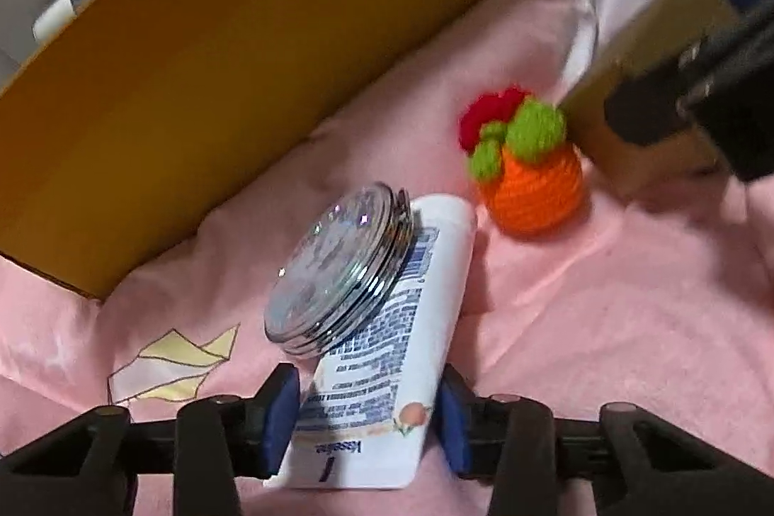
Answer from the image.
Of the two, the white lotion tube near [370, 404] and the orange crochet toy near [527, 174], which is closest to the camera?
white lotion tube
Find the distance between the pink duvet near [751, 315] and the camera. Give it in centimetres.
11.0
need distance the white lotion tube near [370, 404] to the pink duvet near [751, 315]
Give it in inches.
4.2
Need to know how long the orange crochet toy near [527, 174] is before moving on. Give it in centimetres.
5.3
